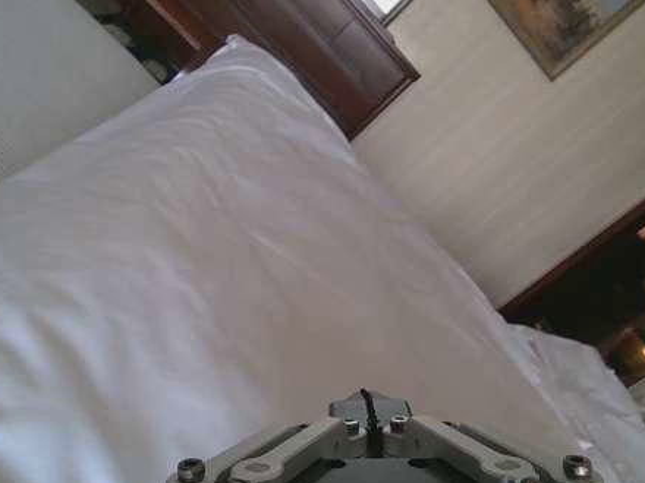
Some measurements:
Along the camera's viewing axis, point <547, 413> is 101.9cm out.
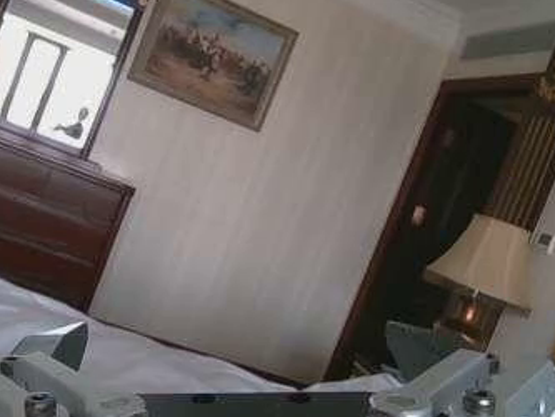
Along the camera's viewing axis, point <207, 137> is 360.8cm out.
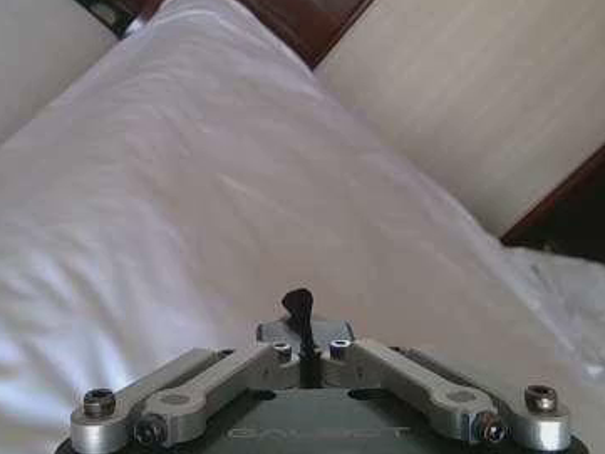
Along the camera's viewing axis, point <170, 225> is 54.2cm out.
